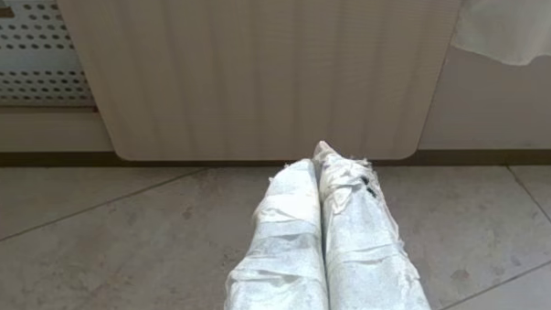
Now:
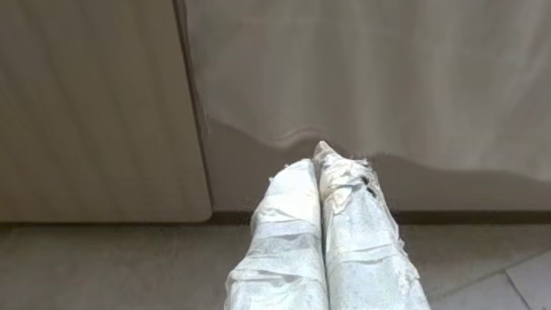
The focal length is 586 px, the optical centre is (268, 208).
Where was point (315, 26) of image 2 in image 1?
out of view
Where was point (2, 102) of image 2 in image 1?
[276, 30]
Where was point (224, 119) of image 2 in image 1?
[472, 48]
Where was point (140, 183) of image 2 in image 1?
[364, 117]
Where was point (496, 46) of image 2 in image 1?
out of view
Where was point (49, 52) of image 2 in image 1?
out of view
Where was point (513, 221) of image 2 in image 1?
out of view
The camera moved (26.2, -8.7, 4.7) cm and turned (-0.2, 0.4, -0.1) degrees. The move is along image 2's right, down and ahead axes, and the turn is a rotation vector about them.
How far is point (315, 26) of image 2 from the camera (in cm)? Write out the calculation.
In image 1: out of view, so can't triangulate
Estimated depth ~ 48.2 cm
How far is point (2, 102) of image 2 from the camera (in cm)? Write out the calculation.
In image 1: (276, 30)
Lens distortion: small
Without the rotation = (276, 30) rotated by (0.2, -0.4, 0.1) degrees = (272, 28)
Disparity in x = 272 - 2 = 270 px
Pixels from centre = 272 - 268 = 4 px
Depth = (focal length * move right - pixels from centre * move ahead) / disparity = (586 * 26.2 - 4 * 4.7) / 270 = (15353.2 - 18.8) / 270 = 15334.4 / 270 = 56.8 cm
